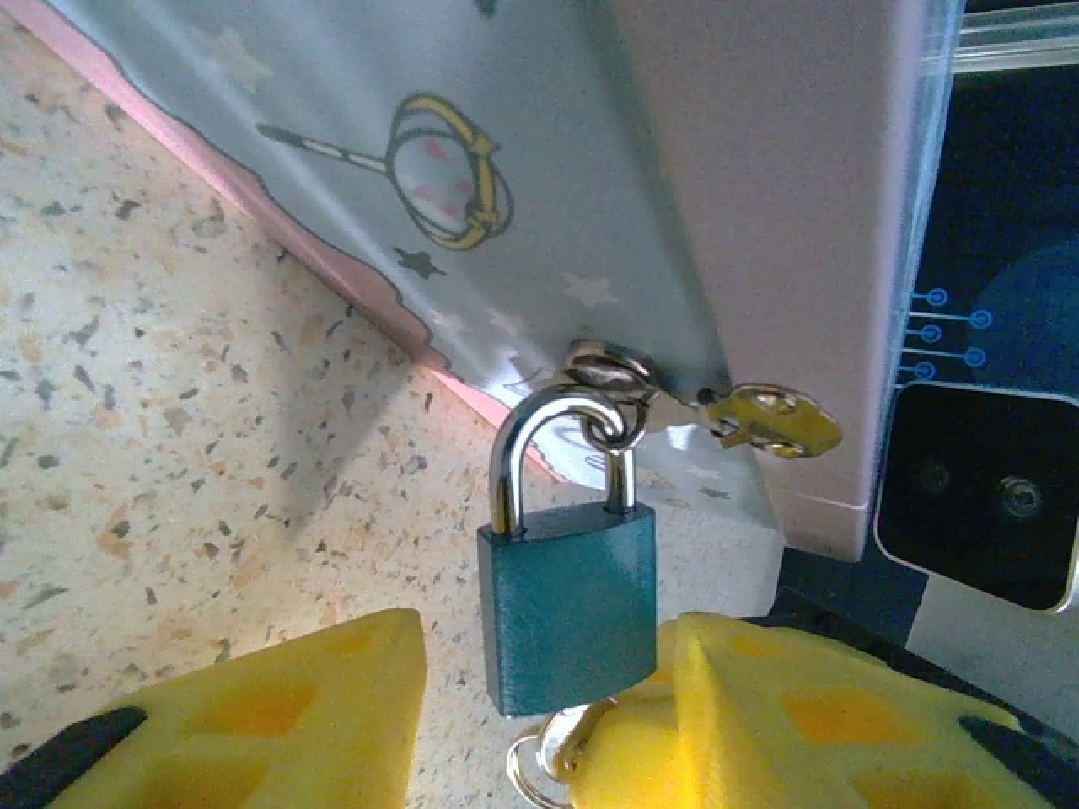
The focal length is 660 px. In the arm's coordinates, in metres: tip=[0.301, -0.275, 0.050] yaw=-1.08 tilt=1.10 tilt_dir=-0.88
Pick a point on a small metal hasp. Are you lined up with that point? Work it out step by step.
Small metal hasp: at (607, 368)
Spot straight below the gripper: (345, 574)
Gap right in the image ≈ 0.011 m
Gap up in the image ≈ 0.038 m
Image right, in the arm's axes = (cos(yaw), sin(yaw)) = (cos(-1.08), sin(-1.08)) = (0.471, -0.882)
Image up, in the arm's axes = (-sin(yaw), cos(yaw)) = (0.882, 0.471)
Move = gap right · image right + gap up · image up = 0.011 · (0.471, -0.882) + 0.038 · (0.882, 0.471) = (0.039, 0.008) m
Goal = tip + move = (0.301, -0.275) + (0.039, 0.008) = (0.340, -0.267) m
Length of the move = √(0.039² + 0.008²) = 0.040 m
Lined up (within 0.02 m)? 0.040 ≥ 0.02, so no
